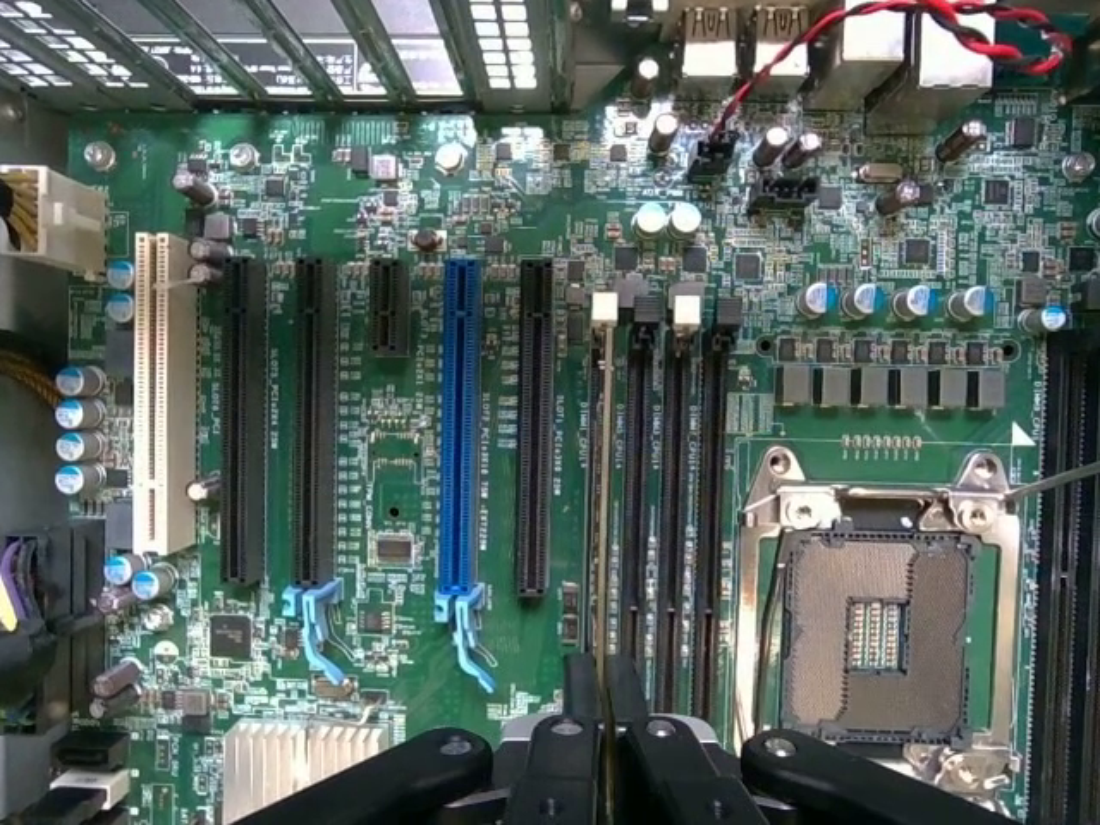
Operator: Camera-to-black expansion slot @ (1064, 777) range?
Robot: 0.186 metres.
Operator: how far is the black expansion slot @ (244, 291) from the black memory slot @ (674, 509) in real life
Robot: 0.133 metres.
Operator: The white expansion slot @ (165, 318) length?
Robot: 0.085 metres.
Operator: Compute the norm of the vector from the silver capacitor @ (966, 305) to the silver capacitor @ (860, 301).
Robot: 0.028 metres.
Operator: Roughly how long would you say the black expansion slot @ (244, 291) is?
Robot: 0.090 metres.
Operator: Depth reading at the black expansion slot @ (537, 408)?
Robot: 0.187 metres.
